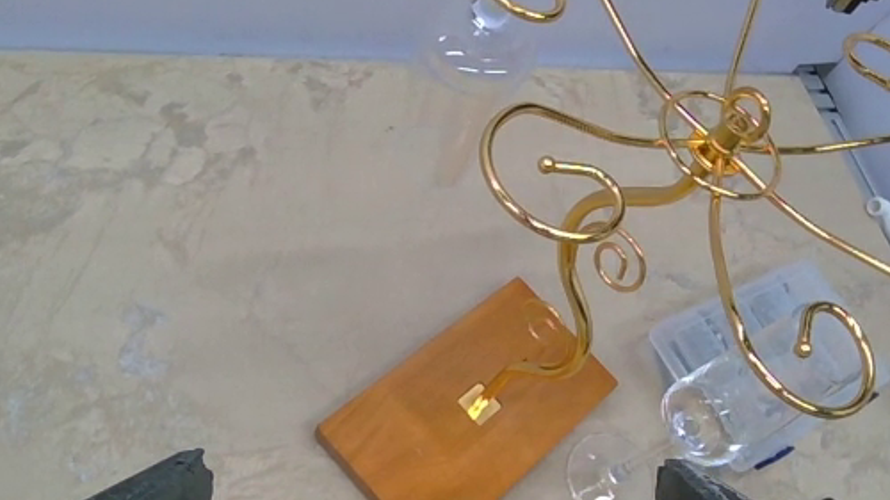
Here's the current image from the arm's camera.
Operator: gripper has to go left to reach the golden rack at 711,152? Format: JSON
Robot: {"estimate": false}
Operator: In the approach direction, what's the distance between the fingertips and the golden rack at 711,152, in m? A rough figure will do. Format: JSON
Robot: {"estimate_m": 0.19}
